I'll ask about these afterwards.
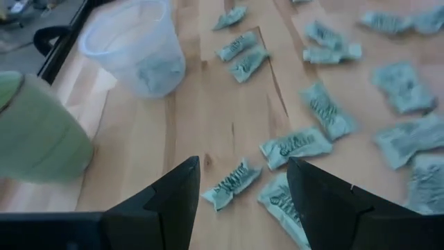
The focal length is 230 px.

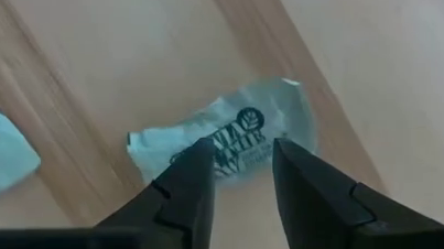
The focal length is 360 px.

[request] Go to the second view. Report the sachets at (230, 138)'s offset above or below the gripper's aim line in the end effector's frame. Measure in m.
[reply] 0.004 meters up
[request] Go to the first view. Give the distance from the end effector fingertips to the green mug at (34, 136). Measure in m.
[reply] 0.189 meters
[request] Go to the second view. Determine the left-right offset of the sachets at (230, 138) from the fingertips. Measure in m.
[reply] 0.006 meters left
